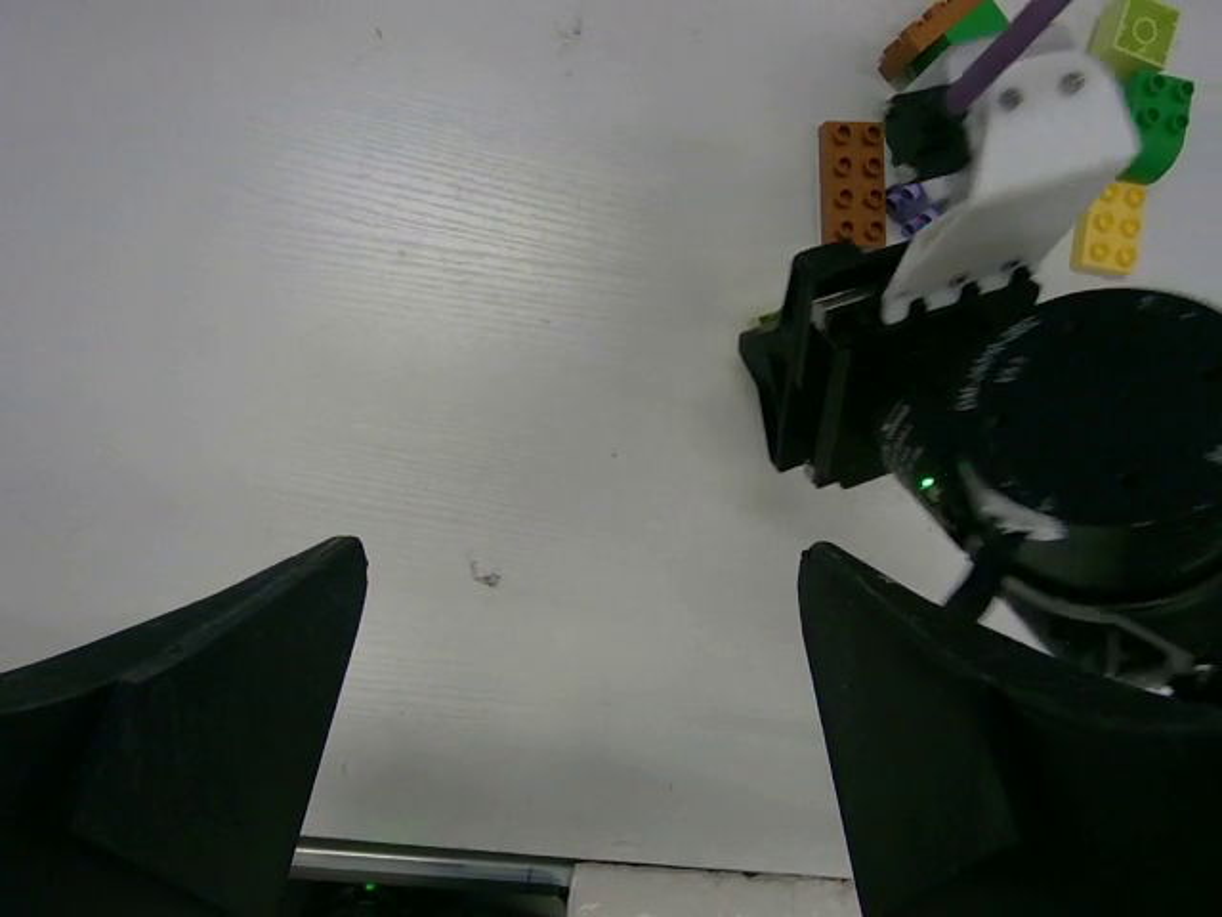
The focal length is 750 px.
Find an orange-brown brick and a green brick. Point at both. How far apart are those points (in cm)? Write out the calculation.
Orange-brown brick: pixel (850, 144), depth ~ 37.5 cm
Green brick: pixel (1159, 100), depth ~ 37.4 cm
Difference across the image ~ 15.8 cm
Depth difference = 37.5 - 37.4 = 0.1 cm
Distance = sqrt(difference across the image**2 + depth difference**2) = sqrt(15.8**2 + 0.1**2) = 15.8 cm
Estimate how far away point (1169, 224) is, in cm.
40.8
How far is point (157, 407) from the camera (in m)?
0.35
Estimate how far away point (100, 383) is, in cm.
34.3
